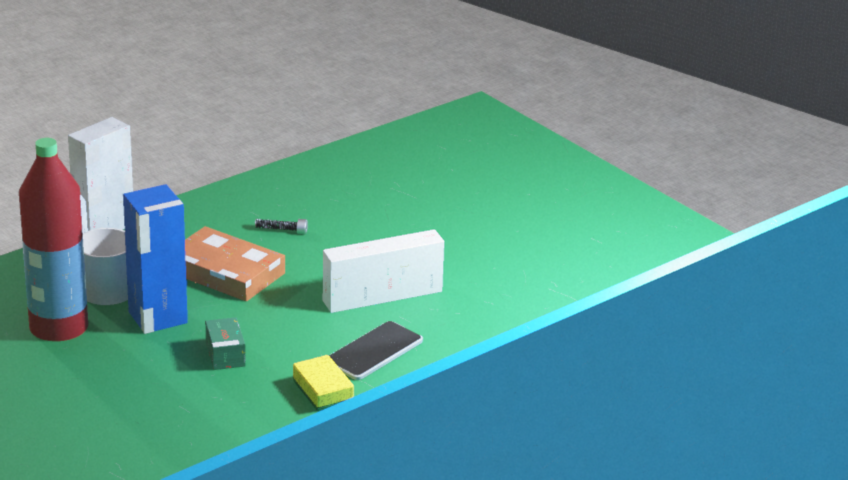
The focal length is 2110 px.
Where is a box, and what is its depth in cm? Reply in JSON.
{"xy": [102, 170], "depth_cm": 334.3}
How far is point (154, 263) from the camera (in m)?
3.11
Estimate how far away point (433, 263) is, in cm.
325.8
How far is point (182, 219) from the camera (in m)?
3.10
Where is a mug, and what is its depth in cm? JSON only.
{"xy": [105, 266], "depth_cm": 319.7}
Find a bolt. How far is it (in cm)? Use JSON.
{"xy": [283, 225], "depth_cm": 342.3}
